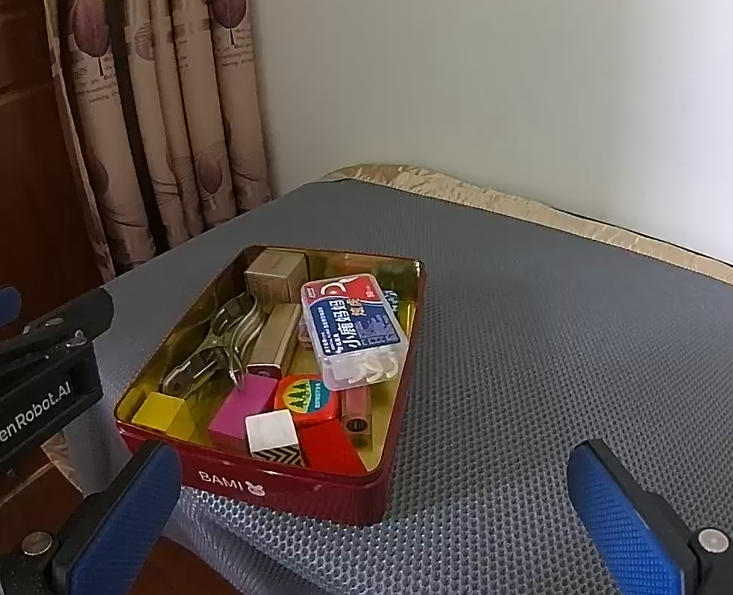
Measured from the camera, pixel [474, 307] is 43.0 centimeters away.
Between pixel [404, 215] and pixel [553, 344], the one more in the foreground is pixel [553, 344].
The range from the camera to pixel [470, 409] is 32.3 centimeters.
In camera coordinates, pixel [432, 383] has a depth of 34.7 centimeters.
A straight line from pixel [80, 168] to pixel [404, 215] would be 54.8 centimeters long.
